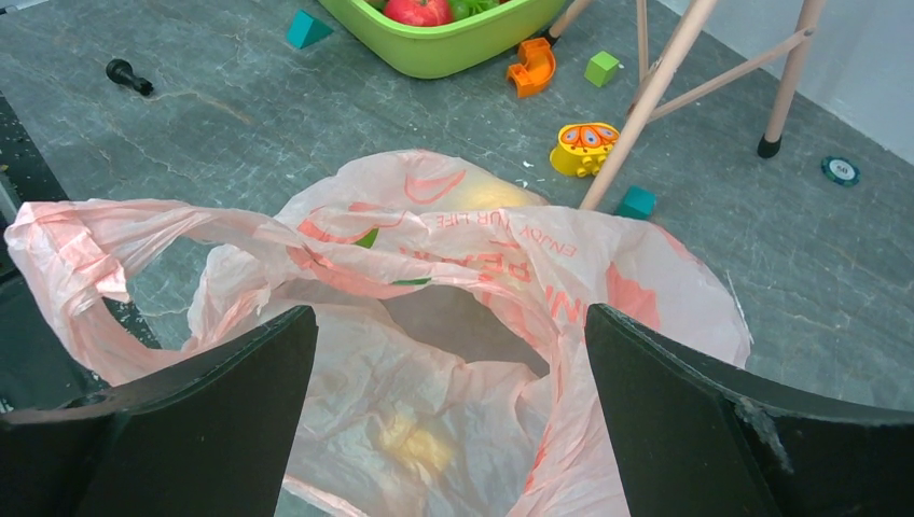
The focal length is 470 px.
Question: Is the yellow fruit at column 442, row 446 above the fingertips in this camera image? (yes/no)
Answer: no

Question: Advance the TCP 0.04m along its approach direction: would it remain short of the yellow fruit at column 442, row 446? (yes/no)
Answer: no

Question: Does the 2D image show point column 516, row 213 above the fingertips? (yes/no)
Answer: yes

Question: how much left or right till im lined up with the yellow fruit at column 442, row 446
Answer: left 0.007m

